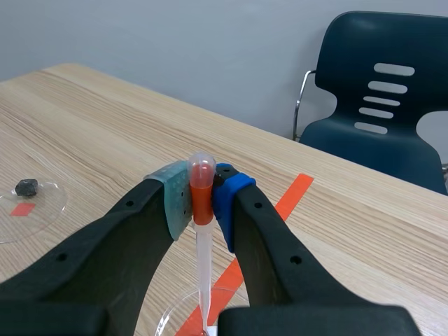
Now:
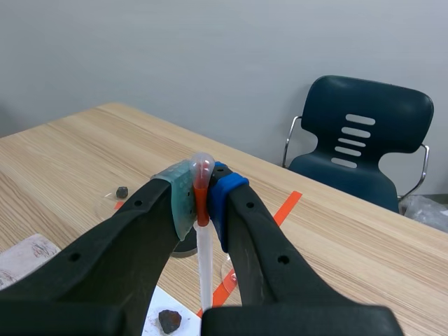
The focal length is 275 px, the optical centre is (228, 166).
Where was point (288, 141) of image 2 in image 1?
[298, 103]
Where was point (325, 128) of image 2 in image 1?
[347, 84]
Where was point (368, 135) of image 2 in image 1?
[404, 90]
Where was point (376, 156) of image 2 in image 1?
[413, 117]
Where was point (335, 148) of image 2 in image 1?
[360, 110]
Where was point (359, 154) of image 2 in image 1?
[391, 116]
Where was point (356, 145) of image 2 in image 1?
[388, 104]
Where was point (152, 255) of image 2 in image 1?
on the gripper
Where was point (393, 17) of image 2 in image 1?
out of view
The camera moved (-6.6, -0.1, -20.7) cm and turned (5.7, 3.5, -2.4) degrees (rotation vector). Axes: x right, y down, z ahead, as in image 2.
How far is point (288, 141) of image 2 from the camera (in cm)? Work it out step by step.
Same point in image 1: (298, 103)
Lens distortion: small
Without the rotation = (298, 103) rotated by (-5.7, -3.5, 2.4) degrees = (281, 134)
Disparity in x = 281 − 288 = -7 px, too small to triangulate
Estimated depth ≈ 110.8 cm
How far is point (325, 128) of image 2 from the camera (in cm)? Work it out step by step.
Same point in image 1: (347, 84)
Lens distortion: small
Without the rotation = (347, 84) rotated by (-5.7, -3.5, 2.4) degrees = (328, 119)
Disparity in y = 119 − 128 = -9 px, too small to triangulate
Estimated depth ≈ 112.2 cm
